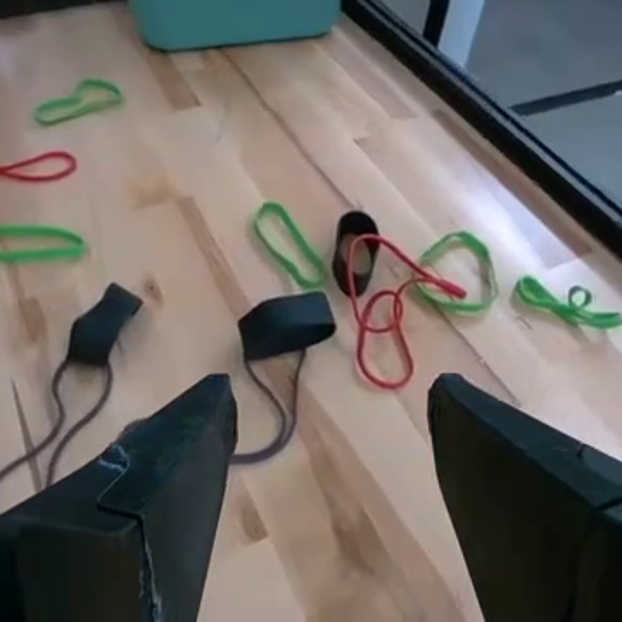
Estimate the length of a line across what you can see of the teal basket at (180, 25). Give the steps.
Physical span ≈ 16.8 cm
Opposite edges: (139, 25), (332, 25)
Span in pixels = 332 − 139 = 193 px
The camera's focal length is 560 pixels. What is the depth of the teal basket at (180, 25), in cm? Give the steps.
Distance from the camera = focal length × physical span / span in pixels = 560 × 16.8 / 193 = 48.7 cm
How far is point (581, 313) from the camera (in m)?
0.321
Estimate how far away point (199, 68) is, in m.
0.470
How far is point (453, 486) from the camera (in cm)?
9.4
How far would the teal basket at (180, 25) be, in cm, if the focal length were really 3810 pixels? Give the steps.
Distance from the camera = focal length × physical span / span in pixels = 3810 × 16.8 / 193 = 331.6 cm
